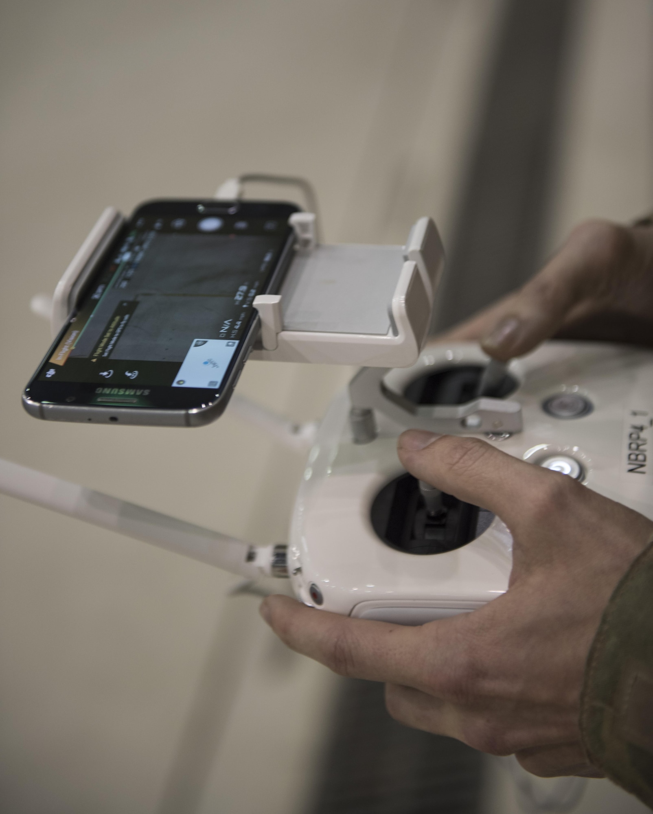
Prompt: Roughly how far is the spot at pixel (648, 455) from the samsung smartphone at (167, 316) in the actual scene? I need it in metres. Leave out the unit.
Response: 0.202

Prompt: Roughly how far is the plastic clip tab at (83, 266) from the spot at pixel (166, 372) in the actual scene? I need it in metres. Leave out the unit.
Response: 0.077

Prompt: Roughly how far is the spot at pixel (364, 502) from the spot at pixel (35, 399) in the actual scene? I need it in metres. Leave out the unit.
Response: 0.141

